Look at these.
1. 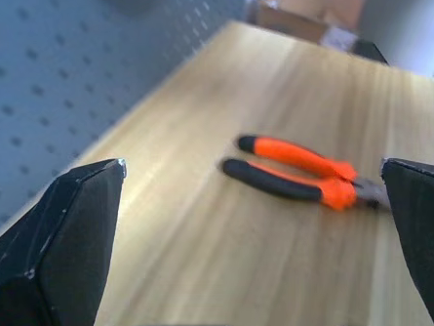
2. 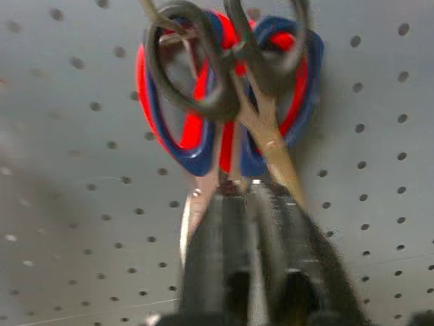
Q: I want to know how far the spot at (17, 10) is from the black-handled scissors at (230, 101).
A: 4.9 inches
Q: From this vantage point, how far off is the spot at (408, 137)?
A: 7.4 inches
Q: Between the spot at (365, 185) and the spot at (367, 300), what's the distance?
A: 4.6 inches
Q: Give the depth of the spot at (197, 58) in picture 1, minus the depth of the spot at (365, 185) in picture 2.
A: 9.6 inches
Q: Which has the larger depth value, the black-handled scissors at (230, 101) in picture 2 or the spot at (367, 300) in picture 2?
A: the spot at (367, 300) in picture 2
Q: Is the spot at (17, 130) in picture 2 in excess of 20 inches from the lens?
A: no
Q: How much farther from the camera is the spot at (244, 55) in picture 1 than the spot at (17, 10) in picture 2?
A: 12.4 inches
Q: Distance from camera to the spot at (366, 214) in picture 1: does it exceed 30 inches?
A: no
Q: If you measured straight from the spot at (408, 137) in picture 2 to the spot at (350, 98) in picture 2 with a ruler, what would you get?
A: 1.9 inches
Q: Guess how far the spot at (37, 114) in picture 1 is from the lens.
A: 9.7 inches
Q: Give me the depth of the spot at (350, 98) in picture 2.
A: 6.9 inches
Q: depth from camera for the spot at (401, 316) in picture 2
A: 10.4 inches
